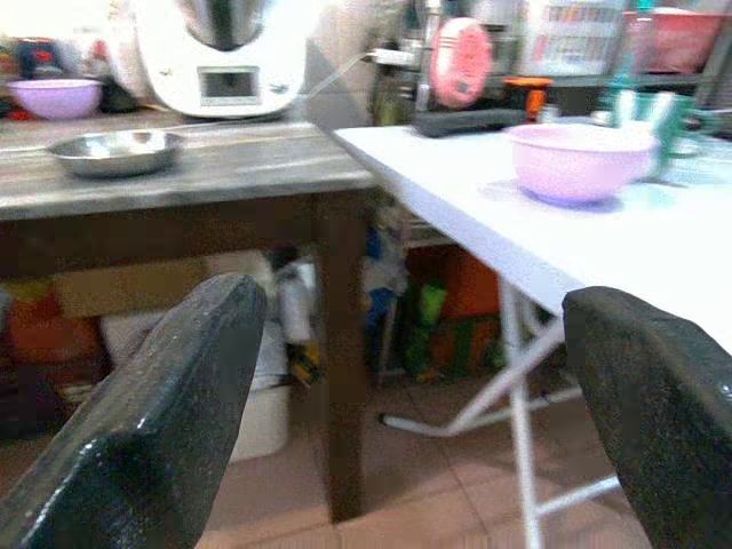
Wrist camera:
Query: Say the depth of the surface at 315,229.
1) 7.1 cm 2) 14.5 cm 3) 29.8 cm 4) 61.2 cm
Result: 4
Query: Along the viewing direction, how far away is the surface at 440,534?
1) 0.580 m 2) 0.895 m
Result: 2
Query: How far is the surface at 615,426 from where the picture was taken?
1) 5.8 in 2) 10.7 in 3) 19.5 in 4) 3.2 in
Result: 4
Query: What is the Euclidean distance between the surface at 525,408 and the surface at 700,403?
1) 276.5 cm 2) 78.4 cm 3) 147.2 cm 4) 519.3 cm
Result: 2
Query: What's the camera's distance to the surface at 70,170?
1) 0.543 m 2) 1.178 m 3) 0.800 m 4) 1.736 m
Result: 1
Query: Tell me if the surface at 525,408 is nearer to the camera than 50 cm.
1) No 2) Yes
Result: 1
